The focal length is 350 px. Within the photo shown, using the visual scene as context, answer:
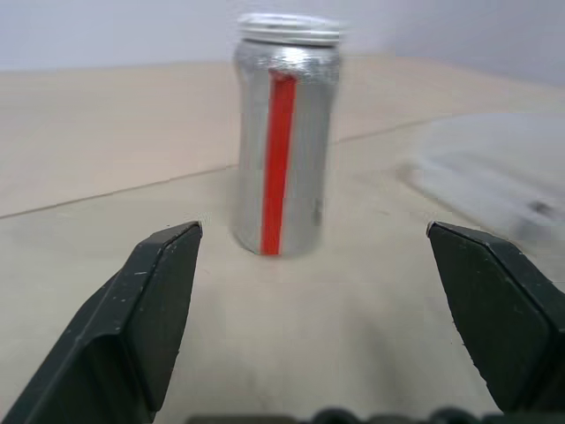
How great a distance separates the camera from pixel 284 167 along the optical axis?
16.3cm

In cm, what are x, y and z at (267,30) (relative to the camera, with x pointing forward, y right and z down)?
(13.8, -0.6, -7.3)

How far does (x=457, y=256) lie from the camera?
0.288 feet

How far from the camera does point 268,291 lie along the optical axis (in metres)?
0.170

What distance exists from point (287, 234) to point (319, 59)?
86mm

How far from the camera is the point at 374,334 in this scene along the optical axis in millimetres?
148

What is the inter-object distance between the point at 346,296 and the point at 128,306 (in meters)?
0.123

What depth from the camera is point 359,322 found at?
154 mm

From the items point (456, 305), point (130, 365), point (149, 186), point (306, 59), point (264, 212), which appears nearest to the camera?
point (130, 365)

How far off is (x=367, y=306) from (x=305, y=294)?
0.030 meters

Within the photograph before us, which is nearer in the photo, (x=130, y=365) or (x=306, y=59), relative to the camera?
(x=130, y=365)

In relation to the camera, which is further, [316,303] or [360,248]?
[360,248]

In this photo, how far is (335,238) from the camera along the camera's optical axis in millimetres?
212

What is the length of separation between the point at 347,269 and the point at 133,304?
0.139 meters

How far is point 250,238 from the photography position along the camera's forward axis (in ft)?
0.624

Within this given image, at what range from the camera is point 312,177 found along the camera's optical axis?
0.562 feet

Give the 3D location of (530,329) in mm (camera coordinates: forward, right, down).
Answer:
(63, 45, 21)

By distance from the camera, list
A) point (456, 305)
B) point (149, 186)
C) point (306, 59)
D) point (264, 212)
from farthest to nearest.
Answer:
1. point (149, 186)
2. point (264, 212)
3. point (306, 59)
4. point (456, 305)

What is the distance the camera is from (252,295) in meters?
0.167

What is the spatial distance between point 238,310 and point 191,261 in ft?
0.230

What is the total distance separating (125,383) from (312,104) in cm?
12.5

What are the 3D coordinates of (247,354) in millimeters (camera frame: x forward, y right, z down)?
(138, -14, 56)
